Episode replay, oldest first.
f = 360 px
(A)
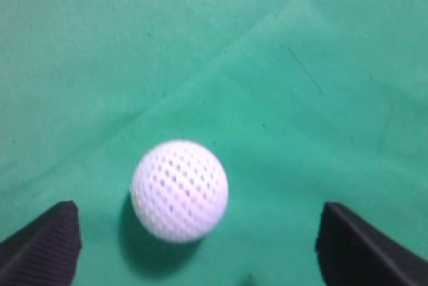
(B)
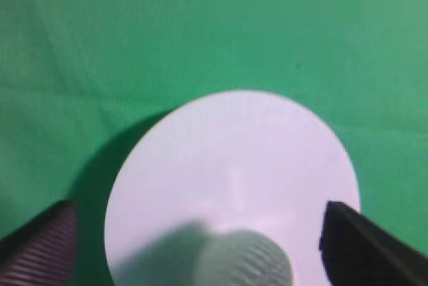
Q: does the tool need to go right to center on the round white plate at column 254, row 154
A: Yes.
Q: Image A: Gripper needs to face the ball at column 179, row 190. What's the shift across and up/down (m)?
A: The gripper is lined up with the ball at column 179, row 190 once it moves 0.008 meters left and 0.007 meters up.
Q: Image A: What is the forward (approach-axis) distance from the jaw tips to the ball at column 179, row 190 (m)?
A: The approach-axis offset between the TCP and the ball at column 179, row 190 is 0.012 meters.
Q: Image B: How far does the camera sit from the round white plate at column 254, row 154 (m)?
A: Relative to the camera, the round white plate at column 254, row 154 sits at a depth of 0.165 meters.
